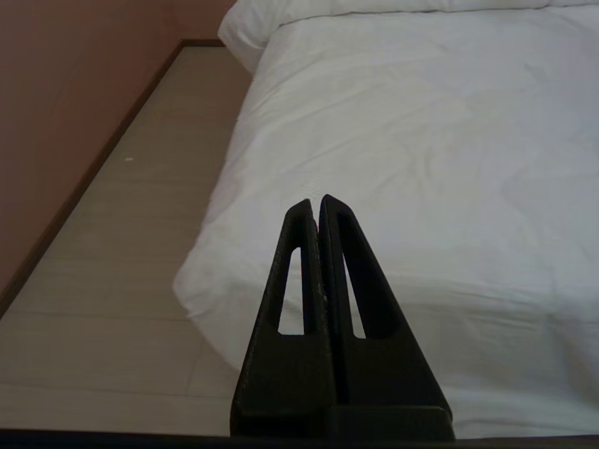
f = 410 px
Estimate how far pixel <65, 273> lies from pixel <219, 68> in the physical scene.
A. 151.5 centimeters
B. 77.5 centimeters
A
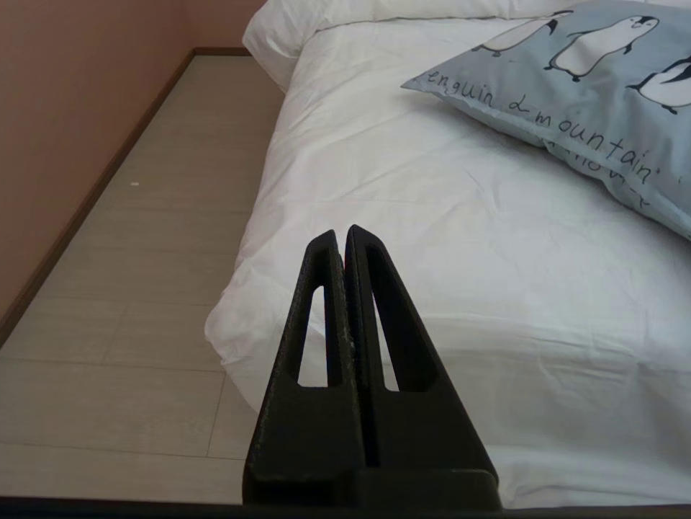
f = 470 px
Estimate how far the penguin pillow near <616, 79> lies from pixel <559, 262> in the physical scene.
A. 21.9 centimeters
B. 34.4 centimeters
A
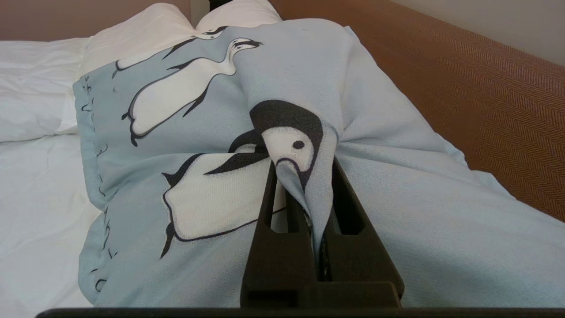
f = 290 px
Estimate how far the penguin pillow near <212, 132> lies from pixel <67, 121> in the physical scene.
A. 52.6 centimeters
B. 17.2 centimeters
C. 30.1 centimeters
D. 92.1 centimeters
D
